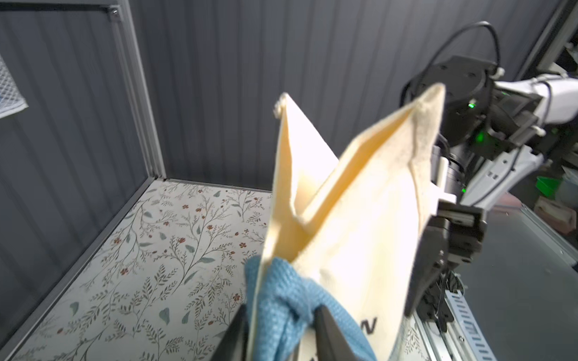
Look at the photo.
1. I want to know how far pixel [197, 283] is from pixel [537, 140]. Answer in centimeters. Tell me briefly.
Just about 57.2cm.
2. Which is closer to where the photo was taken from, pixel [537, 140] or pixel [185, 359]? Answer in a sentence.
It's pixel [537, 140].
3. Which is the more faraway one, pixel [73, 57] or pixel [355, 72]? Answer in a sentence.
Pixel [355, 72] is the more distant one.
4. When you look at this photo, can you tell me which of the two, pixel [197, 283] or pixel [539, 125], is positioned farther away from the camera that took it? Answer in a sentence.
Pixel [197, 283] is further away.
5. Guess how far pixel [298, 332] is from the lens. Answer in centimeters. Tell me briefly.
Approximately 7.8cm.
